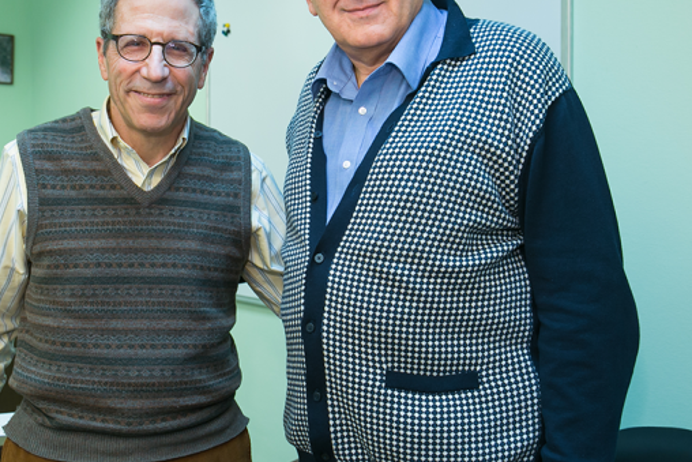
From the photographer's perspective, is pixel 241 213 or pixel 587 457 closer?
pixel 587 457

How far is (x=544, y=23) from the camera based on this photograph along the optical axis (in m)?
2.14

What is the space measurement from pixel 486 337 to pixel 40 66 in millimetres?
4124

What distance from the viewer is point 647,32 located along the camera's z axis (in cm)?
196

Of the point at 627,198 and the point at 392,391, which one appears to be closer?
the point at 392,391

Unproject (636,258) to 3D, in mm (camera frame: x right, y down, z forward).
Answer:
(623, 58, 1989)

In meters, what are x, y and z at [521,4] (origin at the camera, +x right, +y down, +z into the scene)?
(0.42, -0.55, 2.19)

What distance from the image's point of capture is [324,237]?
128 cm

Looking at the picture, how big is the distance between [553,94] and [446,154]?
0.53ft

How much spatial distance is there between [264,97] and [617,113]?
144cm

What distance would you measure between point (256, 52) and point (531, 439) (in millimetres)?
2216

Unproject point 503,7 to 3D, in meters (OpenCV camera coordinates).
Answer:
(0.38, -0.55, 2.23)

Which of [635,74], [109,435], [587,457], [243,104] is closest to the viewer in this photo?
[587,457]

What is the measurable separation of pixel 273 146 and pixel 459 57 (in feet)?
6.20

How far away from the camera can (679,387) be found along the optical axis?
1.94 meters

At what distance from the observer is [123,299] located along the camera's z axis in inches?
57.1

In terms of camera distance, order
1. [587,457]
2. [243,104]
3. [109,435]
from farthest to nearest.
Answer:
[243,104] > [109,435] > [587,457]

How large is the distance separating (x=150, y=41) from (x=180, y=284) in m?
0.40

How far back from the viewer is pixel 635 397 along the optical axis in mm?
2017

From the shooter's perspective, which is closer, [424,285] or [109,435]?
[424,285]

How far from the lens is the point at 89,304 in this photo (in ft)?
4.74

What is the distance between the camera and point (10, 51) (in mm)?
4794

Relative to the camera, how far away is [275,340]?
10.4ft
